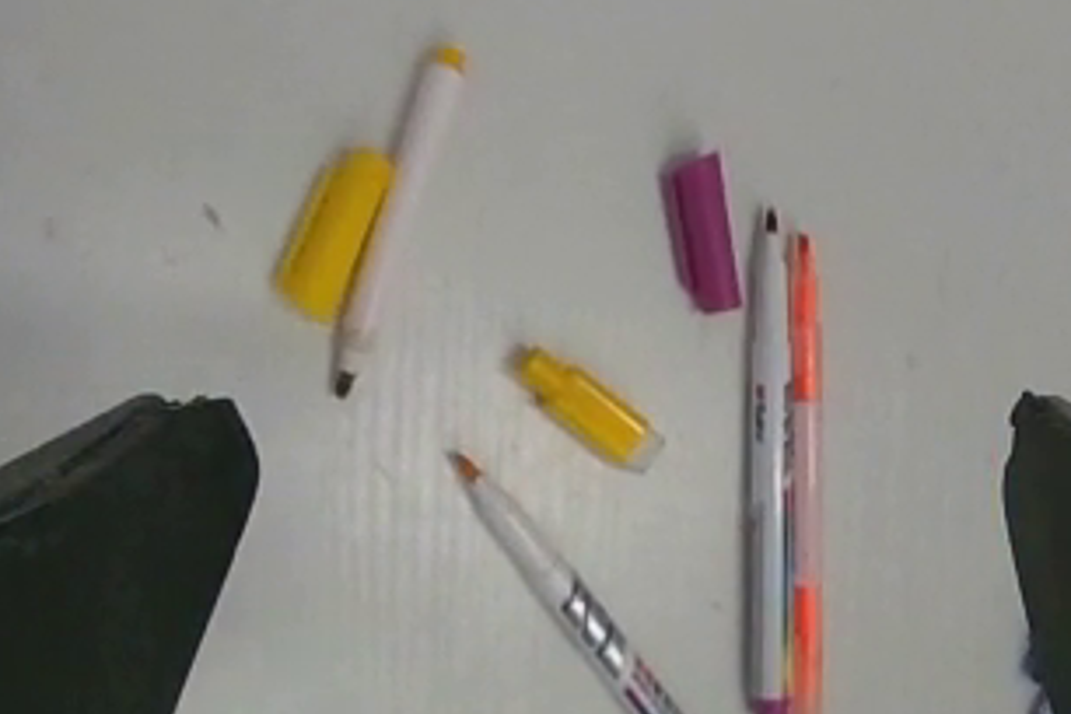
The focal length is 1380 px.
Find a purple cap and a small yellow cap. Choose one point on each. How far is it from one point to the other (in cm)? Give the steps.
Purple cap: at (701, 232), depth ≈ 35.5 cm
Small yellow cap: at (589, 411), depth ≈ 33.7 cm
Difference across the image ≈ 5.3 cm
Depth difference = 35.5 − 33.7 = 1.8 cm
Straight-line distance = √(difference across the image² + depth difference²) = √(5.3² + 1.8²) = 5.6 cm
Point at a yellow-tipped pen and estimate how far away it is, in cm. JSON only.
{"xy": [397, 204], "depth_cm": 32.7}
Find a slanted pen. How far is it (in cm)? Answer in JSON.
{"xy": [617, 670], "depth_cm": 34.1}
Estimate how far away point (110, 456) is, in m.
0.121
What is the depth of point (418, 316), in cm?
33.3
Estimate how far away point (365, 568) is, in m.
0.324
